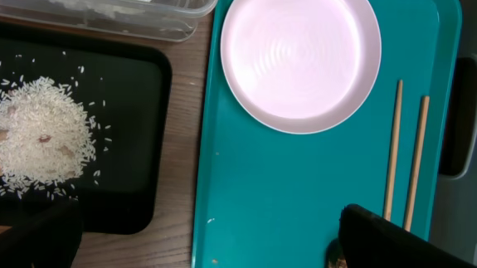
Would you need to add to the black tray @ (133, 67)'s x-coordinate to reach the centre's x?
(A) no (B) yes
(B)
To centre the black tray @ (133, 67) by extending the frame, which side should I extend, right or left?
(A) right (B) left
(B)
